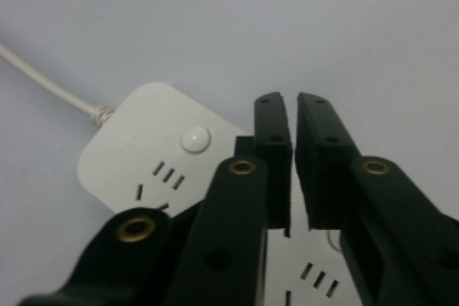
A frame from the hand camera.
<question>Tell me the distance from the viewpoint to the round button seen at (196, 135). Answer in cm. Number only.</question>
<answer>15.8</answer>
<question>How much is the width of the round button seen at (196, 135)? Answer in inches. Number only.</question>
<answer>0.6</answer>
